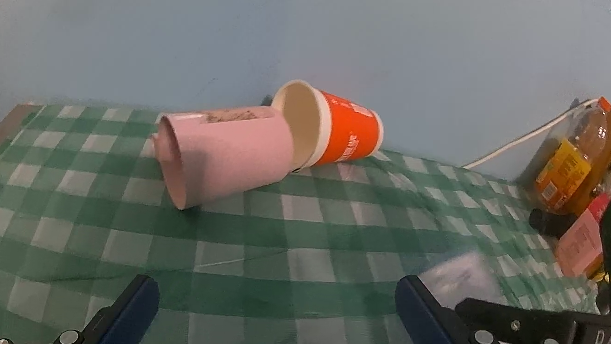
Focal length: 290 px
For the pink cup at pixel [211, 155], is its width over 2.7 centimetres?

Yep.

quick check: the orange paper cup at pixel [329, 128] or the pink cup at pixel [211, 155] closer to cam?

The pink cup.

